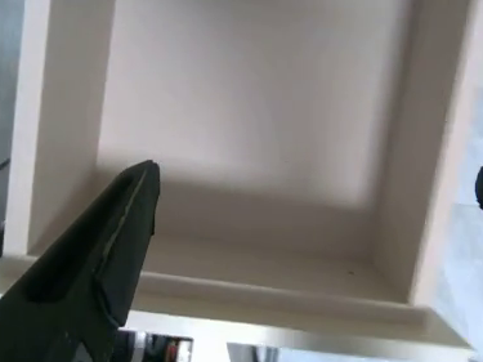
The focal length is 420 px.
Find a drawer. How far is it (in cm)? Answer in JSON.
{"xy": [271, 72], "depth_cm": 46.5}
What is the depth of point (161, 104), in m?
0.457
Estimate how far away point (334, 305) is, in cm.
36.8
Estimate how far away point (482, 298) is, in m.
0.952
